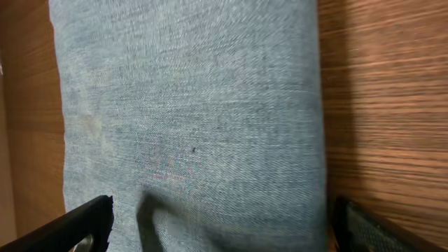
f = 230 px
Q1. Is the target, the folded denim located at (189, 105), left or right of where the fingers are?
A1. Left.

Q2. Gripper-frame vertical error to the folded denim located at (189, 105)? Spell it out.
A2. Up: four centimetres.

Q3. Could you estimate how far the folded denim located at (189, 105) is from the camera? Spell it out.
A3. Ten centimetres.

